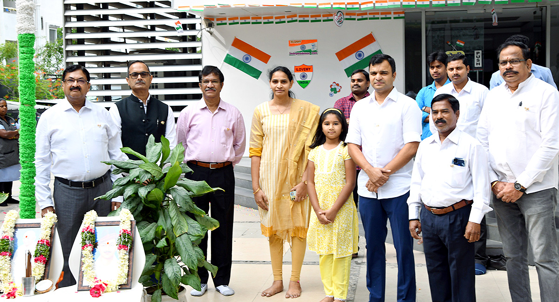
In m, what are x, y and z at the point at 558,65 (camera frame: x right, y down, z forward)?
(4.75, -1.46, 8.20)

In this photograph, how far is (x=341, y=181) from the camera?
3.69 m

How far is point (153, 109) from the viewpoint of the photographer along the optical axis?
409 centimetres

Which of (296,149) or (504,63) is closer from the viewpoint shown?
(504,63)

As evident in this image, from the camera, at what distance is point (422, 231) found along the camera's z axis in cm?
328

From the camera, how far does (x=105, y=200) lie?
331 centimetres

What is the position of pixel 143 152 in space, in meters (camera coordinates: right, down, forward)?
(-1.15, 0.01, 4.07)

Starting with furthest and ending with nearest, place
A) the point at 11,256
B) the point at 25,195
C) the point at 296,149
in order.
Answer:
the point at 296,149 > the point at 25,195 > the point at 11,256

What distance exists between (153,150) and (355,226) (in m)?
1.66

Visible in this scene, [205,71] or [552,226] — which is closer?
[552,226]

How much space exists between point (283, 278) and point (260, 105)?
5.38 feet

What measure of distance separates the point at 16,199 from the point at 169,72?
147 inches

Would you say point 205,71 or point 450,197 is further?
point 205,71

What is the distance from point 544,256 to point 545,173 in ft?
1.72

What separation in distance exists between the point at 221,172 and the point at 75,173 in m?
1.15

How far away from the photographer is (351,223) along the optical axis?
3717mm

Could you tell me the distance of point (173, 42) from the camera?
389 inches

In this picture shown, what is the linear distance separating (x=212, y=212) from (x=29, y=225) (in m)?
1.54

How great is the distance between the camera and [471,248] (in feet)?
10.2

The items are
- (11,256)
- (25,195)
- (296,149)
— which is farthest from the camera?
(296,149)

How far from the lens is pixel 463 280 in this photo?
10.2ft

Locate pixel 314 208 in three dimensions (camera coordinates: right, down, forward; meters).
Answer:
(0.27, 0.45, 3.73)

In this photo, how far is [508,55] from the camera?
3129 mm
